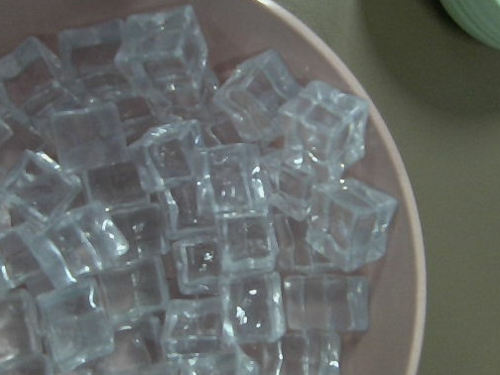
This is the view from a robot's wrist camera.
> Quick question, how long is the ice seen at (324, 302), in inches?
I'd put the ice seen at (324, 302) at 1.2 in.
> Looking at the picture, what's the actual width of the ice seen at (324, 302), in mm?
roughly 21 mm
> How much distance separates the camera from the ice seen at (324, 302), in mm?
176 mm or so.
